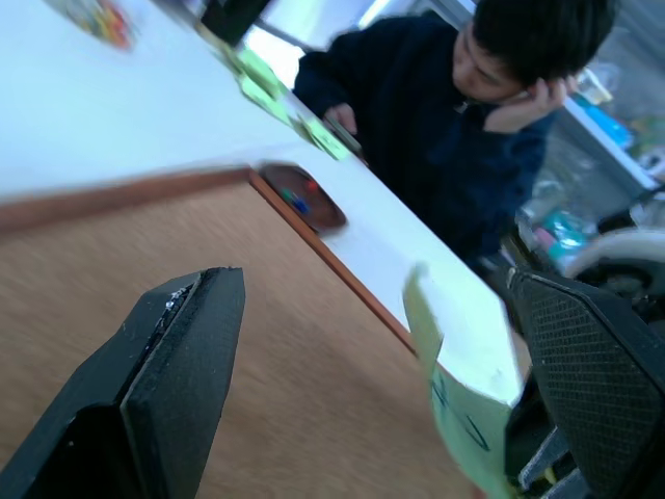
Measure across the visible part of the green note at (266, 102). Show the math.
Physical size ≈ 8.7 cm
Opposite edges: (238, 78), (290, 122)
Size in pixels = √((290 - 238)² + (122 - 78)²) = 68 px
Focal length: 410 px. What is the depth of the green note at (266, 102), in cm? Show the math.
Distance from the camera = focal length × physical size / size in pixels = 410 × 8.7 / 68 = 52.5 cm
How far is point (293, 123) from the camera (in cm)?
57.6
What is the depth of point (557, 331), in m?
0.083
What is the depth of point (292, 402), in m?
0.201
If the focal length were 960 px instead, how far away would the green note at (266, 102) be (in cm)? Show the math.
Distance from the camera = focal length × physical size / size in pixels = 960 × 8.7 / 68 = 122.8 cm
